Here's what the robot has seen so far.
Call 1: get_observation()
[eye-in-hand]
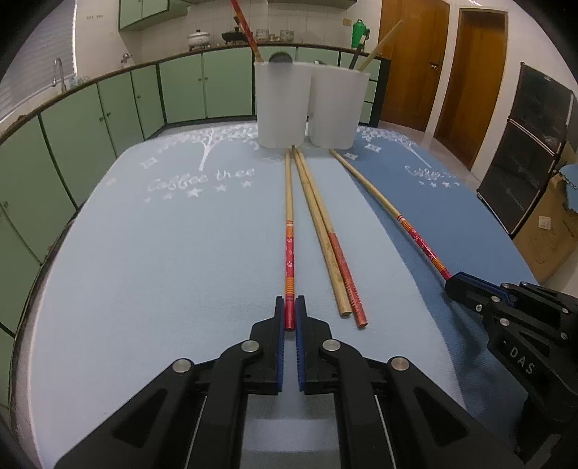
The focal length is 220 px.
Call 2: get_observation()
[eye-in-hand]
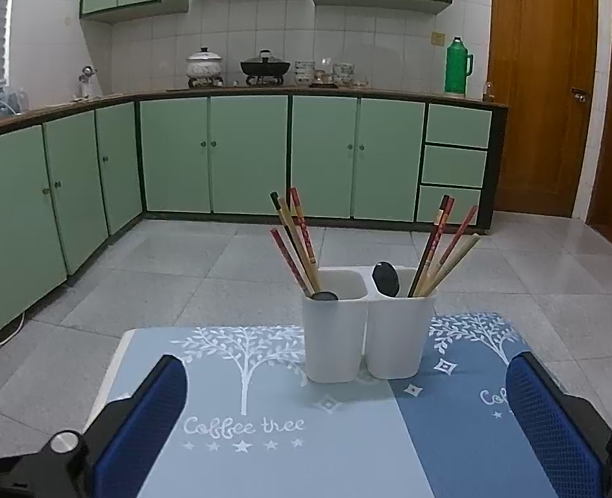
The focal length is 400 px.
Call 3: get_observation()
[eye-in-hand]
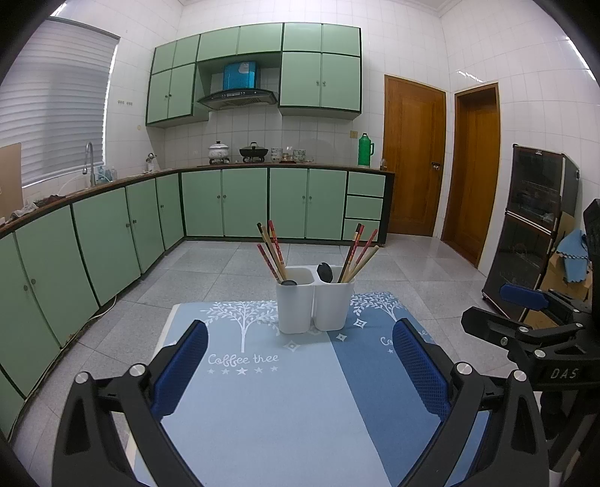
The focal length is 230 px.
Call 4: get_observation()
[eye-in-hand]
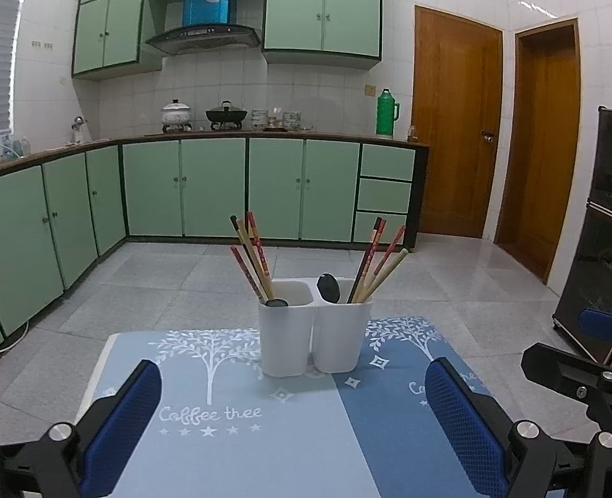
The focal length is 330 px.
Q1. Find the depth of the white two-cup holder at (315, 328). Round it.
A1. 43 centimeters

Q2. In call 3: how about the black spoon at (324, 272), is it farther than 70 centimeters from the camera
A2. no

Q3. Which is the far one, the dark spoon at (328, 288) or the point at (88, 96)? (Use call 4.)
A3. the point at (88, 96)

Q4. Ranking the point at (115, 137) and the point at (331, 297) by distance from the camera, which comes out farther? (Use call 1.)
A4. the point at (115, 137)

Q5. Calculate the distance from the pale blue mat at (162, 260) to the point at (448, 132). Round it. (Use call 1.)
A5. 319 centimeters

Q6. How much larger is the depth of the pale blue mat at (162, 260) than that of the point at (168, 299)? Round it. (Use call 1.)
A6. 2 centimeters

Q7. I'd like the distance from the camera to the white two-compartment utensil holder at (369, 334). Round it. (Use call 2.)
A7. 44 centimeters

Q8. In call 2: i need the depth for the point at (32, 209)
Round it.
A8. 134 centimeters

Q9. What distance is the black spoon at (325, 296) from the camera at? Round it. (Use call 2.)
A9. 41 centimeters

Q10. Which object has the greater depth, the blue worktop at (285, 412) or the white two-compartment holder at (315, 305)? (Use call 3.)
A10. the white two-compartment holder

